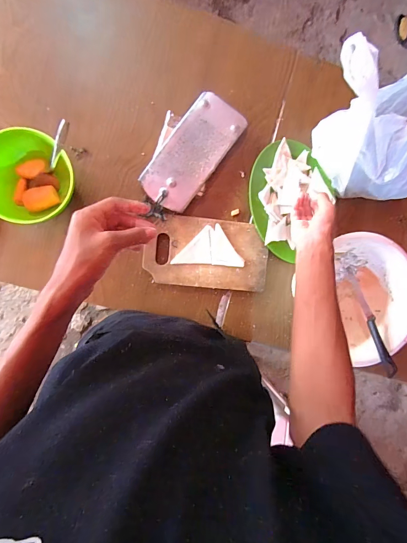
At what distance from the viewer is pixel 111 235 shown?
34.4cm

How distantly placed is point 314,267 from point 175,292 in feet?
0.952

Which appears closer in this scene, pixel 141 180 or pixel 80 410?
pixel 80 410

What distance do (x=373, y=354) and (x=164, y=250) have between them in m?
0.449

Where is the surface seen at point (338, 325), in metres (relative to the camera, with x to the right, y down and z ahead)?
(0.174, 0.070, 0.410)

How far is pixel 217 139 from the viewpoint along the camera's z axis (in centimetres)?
62.7

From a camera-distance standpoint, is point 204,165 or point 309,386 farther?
point 204,165

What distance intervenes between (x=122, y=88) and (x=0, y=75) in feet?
0.700

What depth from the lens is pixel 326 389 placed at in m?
0.363

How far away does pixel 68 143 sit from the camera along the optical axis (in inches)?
23.72

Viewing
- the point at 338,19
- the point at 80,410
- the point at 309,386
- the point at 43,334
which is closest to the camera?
the point at 80,410

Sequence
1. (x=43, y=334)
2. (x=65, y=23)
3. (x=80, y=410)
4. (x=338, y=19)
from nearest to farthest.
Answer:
1. (x=80, y=410)
2. (x=43, y=334)
3. (x=65, y=23)
4. (x=338, y=19)

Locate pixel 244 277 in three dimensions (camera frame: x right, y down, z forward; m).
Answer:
(0.083, 0.012, 0.646)

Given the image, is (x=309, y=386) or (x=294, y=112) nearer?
(x=309, y=386)

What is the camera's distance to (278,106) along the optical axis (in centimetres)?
65.9

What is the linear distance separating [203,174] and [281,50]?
12.13 inches

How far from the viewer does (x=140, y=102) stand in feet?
2.052

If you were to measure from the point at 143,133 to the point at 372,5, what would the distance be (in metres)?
1.575

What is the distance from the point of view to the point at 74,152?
60.1cm

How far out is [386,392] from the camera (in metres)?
1.580

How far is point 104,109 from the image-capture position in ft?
2.027

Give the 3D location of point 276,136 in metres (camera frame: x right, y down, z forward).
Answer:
(0.149, -0.278, 0.660)

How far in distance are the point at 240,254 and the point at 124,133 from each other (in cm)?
32.8
